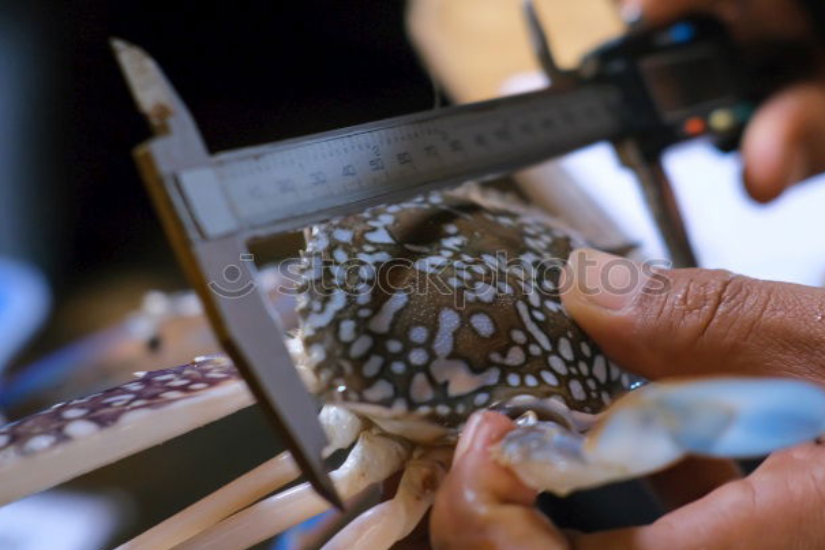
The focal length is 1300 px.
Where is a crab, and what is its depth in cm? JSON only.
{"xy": [383, 408], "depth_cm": 29.6}
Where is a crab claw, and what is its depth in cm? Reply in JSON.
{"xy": [668, 430], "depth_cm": 24.3}
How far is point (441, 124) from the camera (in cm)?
29.6
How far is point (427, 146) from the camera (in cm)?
28.9
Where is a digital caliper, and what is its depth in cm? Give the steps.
Position in the image: (409, 165)
Edge pixels: (180, 253), (742, 67)
Apparent span = √((742 − 180)² + (253 − 67)²) = 592 px
Real span ≈ 12.7 cm
Depth = focal length × real span / apparent span = 1300 × 12.7 / 592 = 27.9 cm
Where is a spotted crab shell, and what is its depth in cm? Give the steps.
Position in the image: (445, 311)
Edge pixels: (297, 290), (619, 371)
Apparent span = √((619 − 297)² + (371 − 290)²) = 332 px
Real span ≈ 7.7 cm
Depth = focal length × real span / apparent span = 1300 × 7.7 / 332 = 30.2 cm
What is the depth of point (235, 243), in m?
0.248
